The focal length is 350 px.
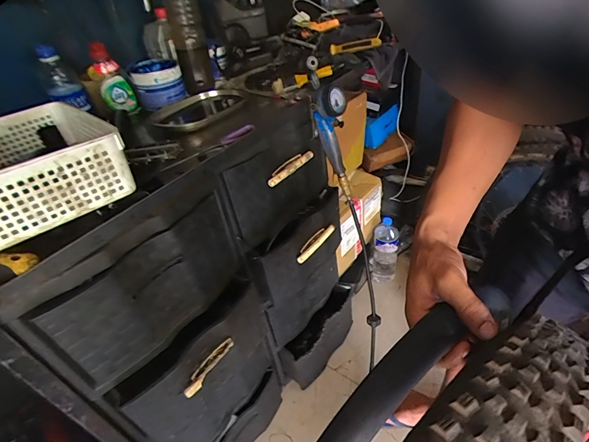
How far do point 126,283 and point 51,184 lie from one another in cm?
18.0

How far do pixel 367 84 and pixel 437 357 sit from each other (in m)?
1.091

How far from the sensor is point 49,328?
18.74 inches

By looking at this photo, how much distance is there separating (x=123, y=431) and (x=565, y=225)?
77.0cm

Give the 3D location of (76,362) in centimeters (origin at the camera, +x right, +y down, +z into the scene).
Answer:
(-30.9, 20.0, 52.7)

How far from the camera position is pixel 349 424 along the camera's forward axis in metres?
0.302

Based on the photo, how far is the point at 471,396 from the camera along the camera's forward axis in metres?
0.225

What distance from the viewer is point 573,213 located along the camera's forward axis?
431mm

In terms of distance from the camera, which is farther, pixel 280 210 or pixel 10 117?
pixel 280 210

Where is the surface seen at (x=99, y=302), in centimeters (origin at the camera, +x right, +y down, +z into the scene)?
(-26.8, 11.2, 50.9)

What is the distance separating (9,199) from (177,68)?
1.619ft

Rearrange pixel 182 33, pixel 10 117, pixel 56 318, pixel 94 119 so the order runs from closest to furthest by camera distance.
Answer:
pixel 56 318 < pixel 94 119 < pixel 10 117 < pixel 182 33

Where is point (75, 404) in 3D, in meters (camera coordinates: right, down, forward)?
(-0.319, 0.269, 0.546)

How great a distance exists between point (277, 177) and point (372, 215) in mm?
599

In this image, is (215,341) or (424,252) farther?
(215,341)

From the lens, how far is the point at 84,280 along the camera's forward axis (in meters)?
0.481

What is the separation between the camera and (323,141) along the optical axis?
74.7 cm

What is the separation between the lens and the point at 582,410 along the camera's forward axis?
235 millimetres

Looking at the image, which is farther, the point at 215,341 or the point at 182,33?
the point at 182,33

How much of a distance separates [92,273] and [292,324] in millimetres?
636

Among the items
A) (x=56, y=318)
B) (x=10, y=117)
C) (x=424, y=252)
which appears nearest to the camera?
(x=424, y=252)

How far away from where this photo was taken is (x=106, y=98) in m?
0.736

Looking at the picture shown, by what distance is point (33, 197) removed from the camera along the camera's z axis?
41.1 cm
